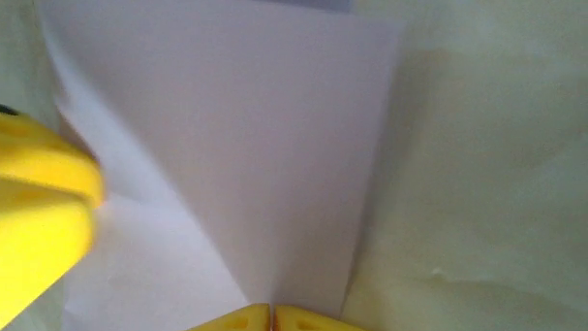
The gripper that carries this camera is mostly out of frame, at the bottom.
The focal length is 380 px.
The distance from the fingertips to the paper at pixel <227, 112> is 0.052 meters.
